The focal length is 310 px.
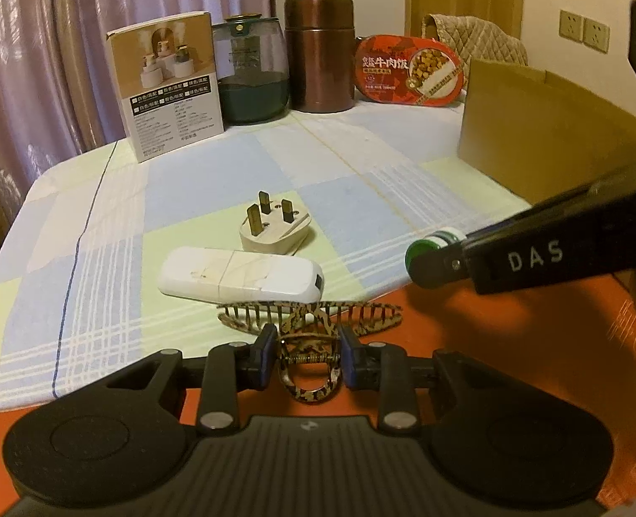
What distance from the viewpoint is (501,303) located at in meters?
0.196

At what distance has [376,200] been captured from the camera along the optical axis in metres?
0.284

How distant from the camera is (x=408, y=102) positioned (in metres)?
0.506

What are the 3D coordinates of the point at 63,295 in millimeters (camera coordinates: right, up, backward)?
(-213, -32, -198)

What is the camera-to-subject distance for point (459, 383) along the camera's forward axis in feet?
0.242

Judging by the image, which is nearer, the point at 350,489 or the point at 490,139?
the point at 350,489

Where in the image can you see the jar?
(416, 252)

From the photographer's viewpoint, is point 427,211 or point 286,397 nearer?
point 286,397

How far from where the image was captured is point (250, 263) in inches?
8.00

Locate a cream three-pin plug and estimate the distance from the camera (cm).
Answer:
(273, 233), 22.1 cm

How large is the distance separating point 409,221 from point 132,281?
0.232 meters

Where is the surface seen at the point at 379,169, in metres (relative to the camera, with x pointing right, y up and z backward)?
(0.067, 0.097, -0.328)

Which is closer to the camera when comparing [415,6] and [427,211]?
[427,211]

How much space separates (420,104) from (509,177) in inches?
11.30

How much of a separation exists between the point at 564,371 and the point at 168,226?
33.5 cm

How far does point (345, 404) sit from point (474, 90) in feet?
1.107

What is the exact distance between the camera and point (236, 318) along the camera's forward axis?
0.183m

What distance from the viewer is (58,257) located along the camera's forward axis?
9.08 inches

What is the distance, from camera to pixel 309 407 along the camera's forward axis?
148 millimetres
